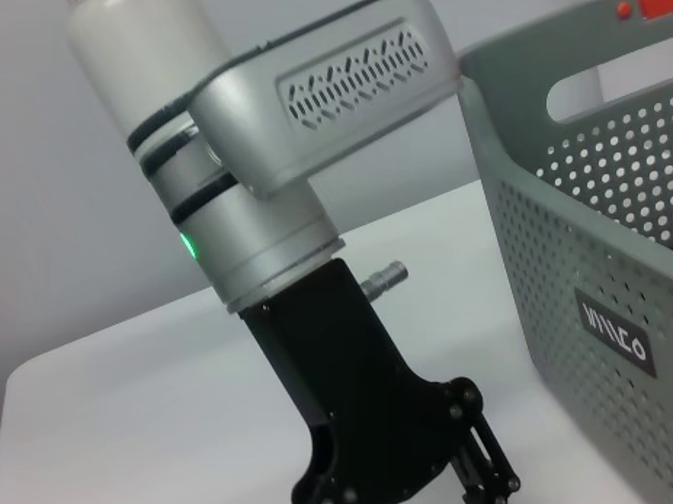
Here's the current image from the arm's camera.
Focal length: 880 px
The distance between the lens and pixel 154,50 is 13.8 inches.
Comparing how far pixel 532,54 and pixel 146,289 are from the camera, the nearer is pixel 532,54.
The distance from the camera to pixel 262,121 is 12.2 inches.
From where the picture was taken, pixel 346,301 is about 13.8 inches away.
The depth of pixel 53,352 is 30.0 inches.
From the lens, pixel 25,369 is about 29.5 inches away.
